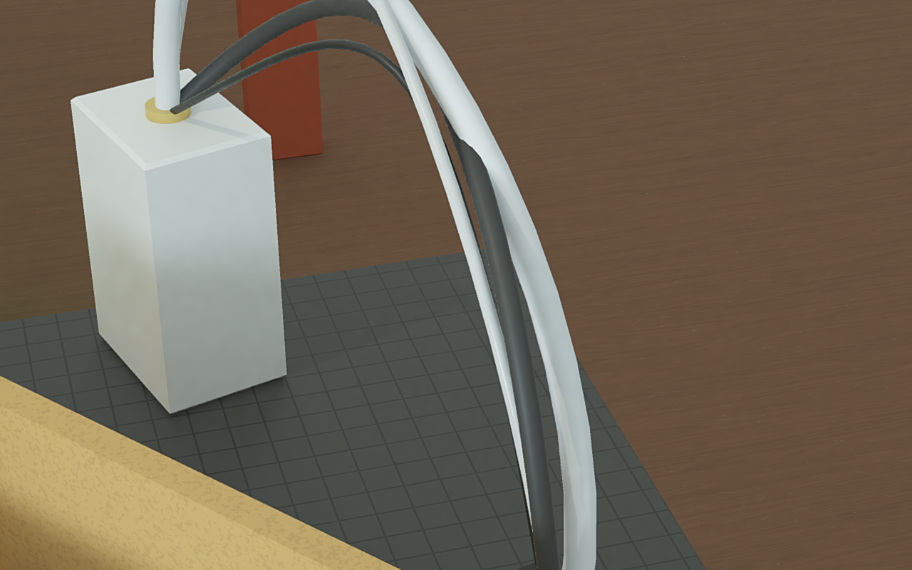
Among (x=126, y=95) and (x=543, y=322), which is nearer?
(x=543, y=322)

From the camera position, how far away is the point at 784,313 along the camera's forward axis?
2560mm

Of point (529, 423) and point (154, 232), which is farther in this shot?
point (154, 232)

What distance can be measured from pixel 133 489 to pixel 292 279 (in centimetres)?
34.9

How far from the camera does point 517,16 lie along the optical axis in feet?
11.055

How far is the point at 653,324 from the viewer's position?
2541 mm

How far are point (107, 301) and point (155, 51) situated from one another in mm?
142

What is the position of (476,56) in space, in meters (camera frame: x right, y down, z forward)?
(0.032, -0.362, 3.234)

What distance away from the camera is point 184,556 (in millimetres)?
706

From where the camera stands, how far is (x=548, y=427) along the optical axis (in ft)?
3.059

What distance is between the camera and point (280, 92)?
288.0 centimetres

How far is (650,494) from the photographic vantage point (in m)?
0.888

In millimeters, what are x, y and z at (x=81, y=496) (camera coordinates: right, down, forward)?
(-134, 76, 732)

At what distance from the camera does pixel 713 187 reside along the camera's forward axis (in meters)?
2.849

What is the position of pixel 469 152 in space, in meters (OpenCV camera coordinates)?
(0.005, -0.046, 0.712)

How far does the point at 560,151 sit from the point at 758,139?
0.292 m

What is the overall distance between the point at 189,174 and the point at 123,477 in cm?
21.5

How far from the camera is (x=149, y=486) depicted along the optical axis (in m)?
0.702

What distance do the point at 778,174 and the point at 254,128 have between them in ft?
6.714

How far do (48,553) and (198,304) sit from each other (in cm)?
18.9

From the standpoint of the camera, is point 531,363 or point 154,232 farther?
point 154,232
